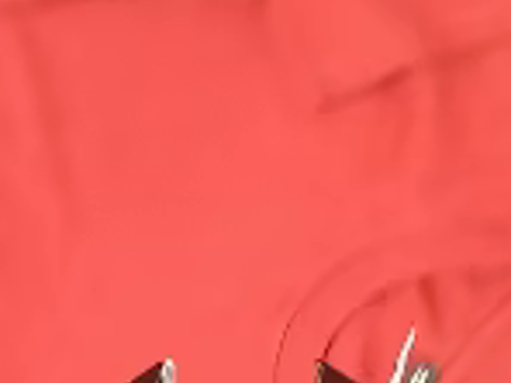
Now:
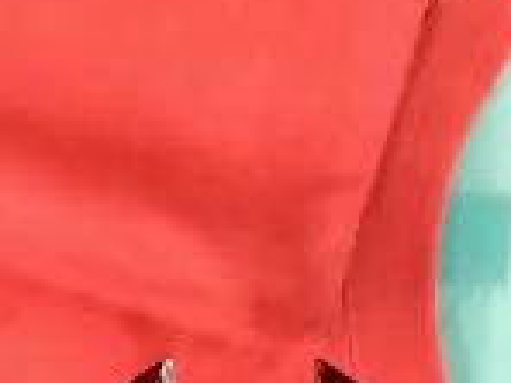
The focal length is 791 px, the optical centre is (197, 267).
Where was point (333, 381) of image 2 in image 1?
on the gripper
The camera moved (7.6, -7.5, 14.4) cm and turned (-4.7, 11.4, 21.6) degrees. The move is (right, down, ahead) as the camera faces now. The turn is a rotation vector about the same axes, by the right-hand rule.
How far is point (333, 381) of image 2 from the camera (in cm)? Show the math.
Match in image 1: it moves with the camera, so can't triangulate
Depth by eye ~ 15.1 cm
